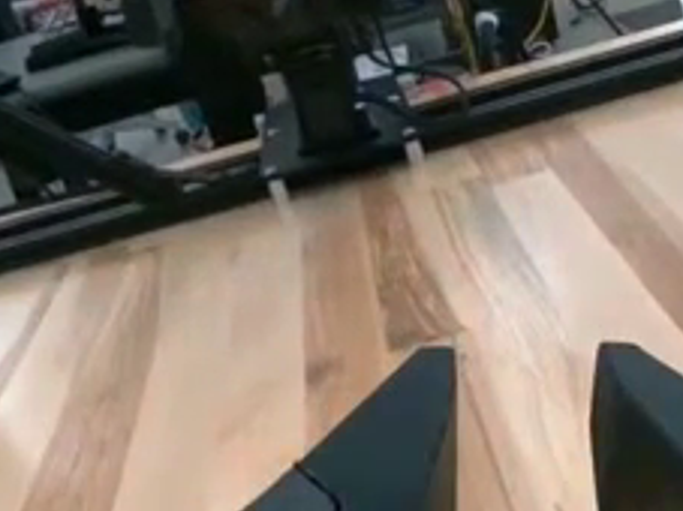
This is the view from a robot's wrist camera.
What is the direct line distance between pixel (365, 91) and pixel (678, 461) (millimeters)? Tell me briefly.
Just about 726 millimeters.
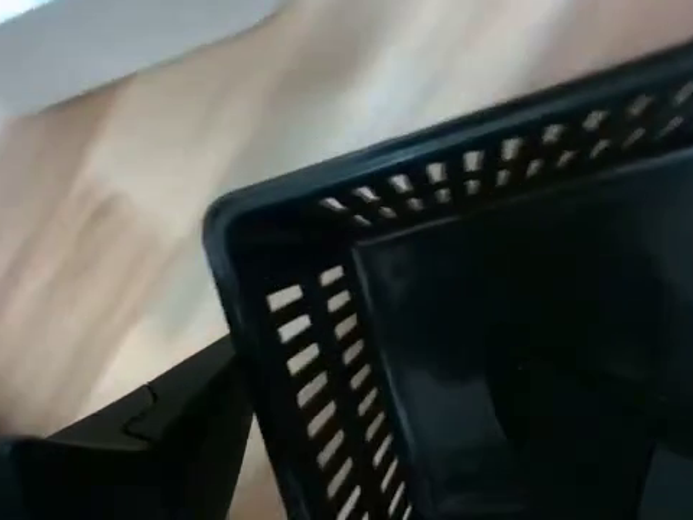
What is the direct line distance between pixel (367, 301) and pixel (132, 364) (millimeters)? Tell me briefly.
Just about 86 millimeters.
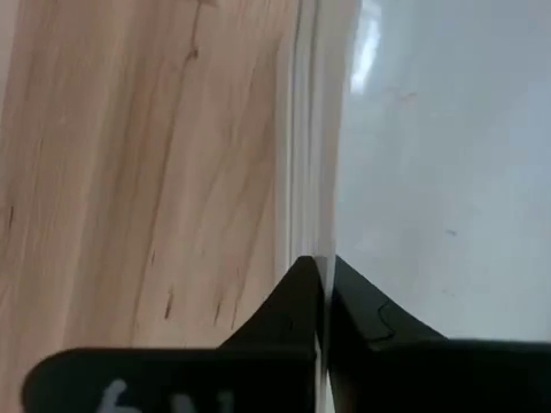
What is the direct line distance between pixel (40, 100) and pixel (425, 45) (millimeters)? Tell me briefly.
Just about 197 millimeters.
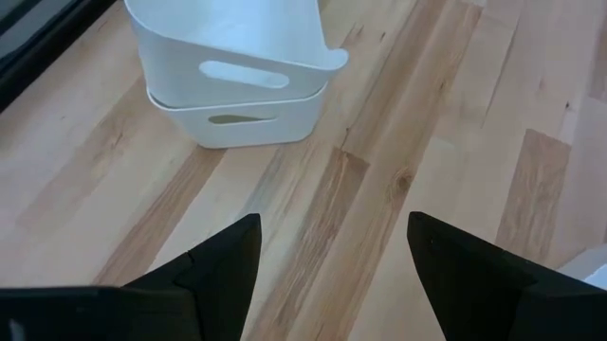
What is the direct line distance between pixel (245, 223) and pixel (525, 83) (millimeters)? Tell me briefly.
Just about 384 millimeters.
